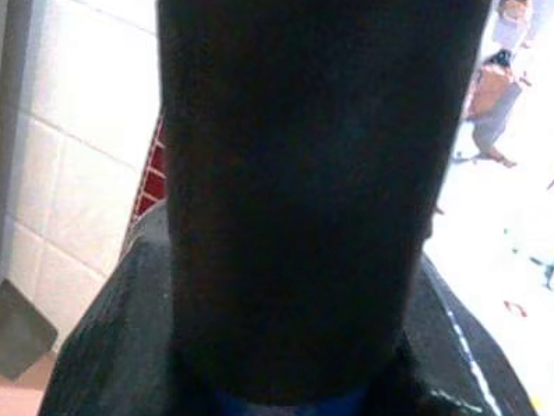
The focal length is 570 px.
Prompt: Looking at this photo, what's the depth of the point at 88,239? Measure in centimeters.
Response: Approximately 101.5 centimeters

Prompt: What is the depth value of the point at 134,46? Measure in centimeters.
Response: Approximately 86.5 centimeters

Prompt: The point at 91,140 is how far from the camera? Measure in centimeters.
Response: Approximately 94.9 centimeters

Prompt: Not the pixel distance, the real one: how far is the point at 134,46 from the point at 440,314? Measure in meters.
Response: Approximately 0.875 meters

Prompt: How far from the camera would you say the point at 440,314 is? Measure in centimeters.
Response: Approximately 6.8 centimeters

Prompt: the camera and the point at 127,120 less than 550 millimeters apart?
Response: No

